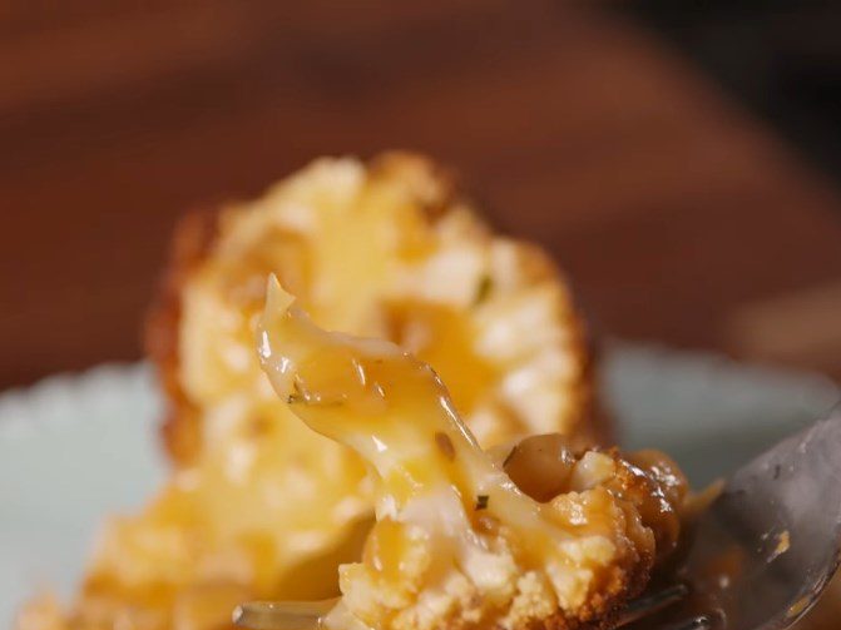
1. What's the distance from my viewpoint to the cauliflower piece on fork @ (469, 511)?
a) 117 millimeters
b) 243 millimeters
c) 57 millimeters
b
